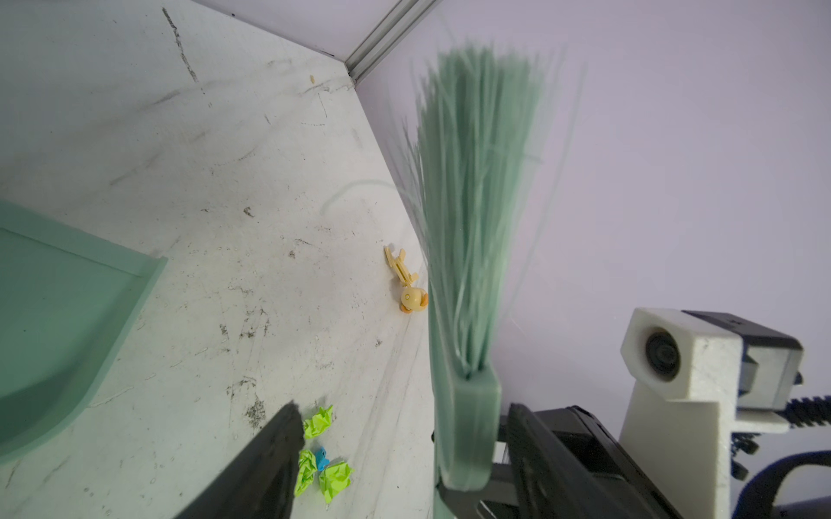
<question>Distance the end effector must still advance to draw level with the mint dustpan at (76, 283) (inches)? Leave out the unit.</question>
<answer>3.7</answer>
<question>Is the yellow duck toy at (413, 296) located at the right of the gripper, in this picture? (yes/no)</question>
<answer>Yes.</answer>
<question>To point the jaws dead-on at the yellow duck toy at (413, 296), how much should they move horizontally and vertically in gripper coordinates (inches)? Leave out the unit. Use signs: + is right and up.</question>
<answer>[0.5, -5.5]</answer>
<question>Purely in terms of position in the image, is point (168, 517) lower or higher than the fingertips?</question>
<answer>Lower.</answer>
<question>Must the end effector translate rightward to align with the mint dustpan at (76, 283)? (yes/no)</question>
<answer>No.</answer>
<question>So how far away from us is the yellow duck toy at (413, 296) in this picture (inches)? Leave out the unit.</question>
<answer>15.9</answer>
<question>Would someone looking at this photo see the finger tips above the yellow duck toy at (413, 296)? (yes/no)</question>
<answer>No.</answer>
